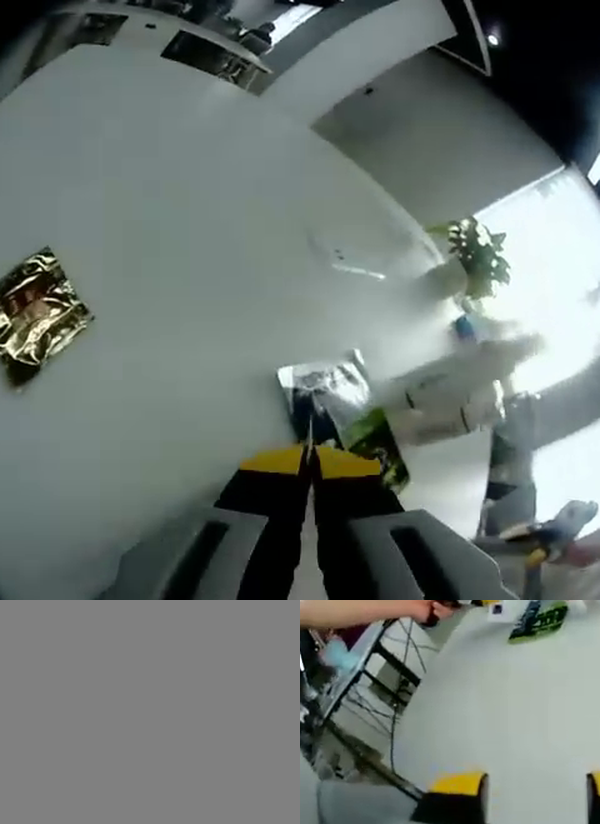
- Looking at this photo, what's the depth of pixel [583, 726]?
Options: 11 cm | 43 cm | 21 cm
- 21 cm
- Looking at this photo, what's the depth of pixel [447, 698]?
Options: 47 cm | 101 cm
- 47 cm
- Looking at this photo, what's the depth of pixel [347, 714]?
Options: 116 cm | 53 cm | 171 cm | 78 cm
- 171 cm
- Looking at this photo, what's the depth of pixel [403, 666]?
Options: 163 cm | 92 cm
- 92 cm
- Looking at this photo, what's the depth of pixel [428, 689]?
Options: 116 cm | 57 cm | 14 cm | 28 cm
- 57 cm
